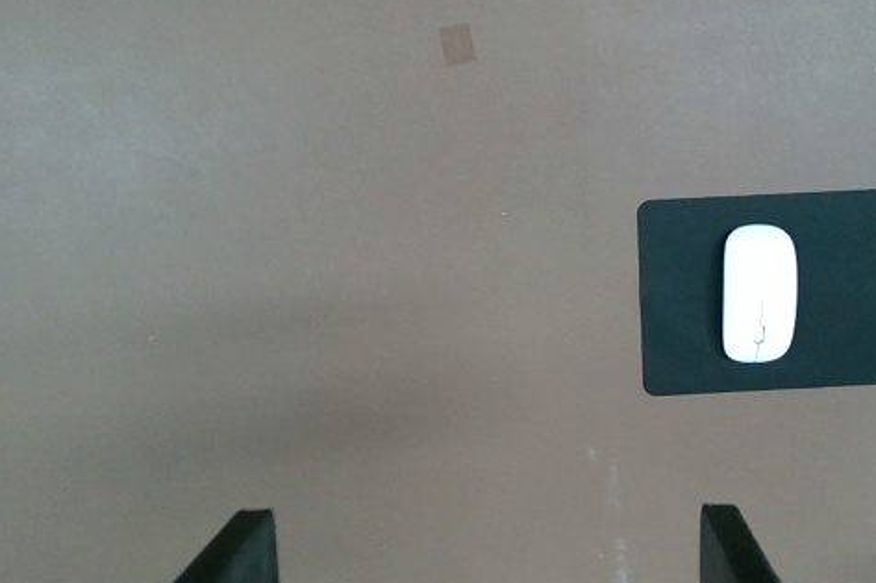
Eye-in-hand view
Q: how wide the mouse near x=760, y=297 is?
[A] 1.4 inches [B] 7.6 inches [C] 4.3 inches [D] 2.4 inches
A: D
